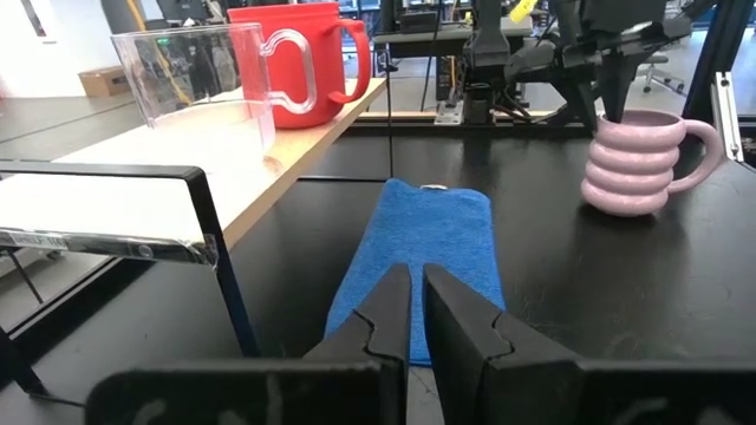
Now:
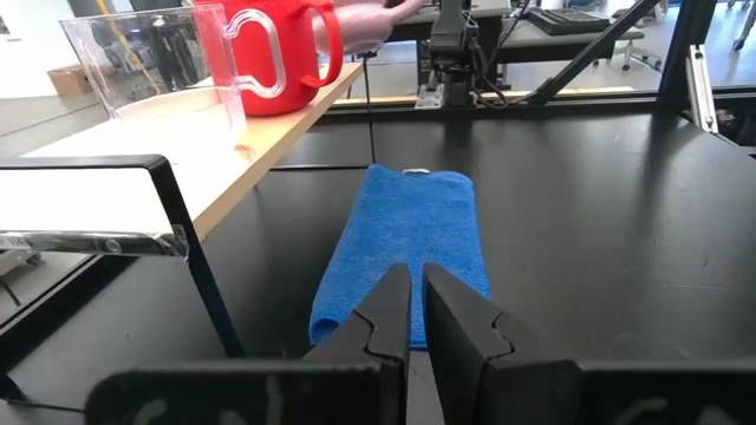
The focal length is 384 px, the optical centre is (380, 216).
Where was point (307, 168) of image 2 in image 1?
[328, 179]
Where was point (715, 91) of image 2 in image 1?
[741, 119]
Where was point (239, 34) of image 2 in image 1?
[275, 52]
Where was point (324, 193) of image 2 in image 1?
[342, 204]
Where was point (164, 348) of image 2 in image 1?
[181, 351]
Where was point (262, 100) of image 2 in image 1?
[292, 115]
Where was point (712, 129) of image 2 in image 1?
[737, 157]
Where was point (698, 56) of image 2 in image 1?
[724, 83]
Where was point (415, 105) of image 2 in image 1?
[434, 121]
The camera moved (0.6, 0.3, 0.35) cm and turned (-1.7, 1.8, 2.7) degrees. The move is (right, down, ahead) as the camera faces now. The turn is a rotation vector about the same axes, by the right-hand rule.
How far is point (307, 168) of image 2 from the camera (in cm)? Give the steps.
In image 1: (328, 179)
Lens distortion: small
Without the rotation = (328, 179) rotated by (1.7, -1.8, -2.7) degrees = (314, 170)
Parallax in x = 314 − 307 = 7 px, too small to triangulate
Depth by eye ≈ 58.3 cm
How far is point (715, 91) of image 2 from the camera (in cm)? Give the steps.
In image 1: (741, 119)
Lens distortion: small
Without the rotation = (741, 119) rotated by (1.7, -1.8, -2.7) degrees = (717, 93)
Parallax in x = 717 − 715 = 2 px, too small to triangulate
Depth by eye ≈ 68.9 cm
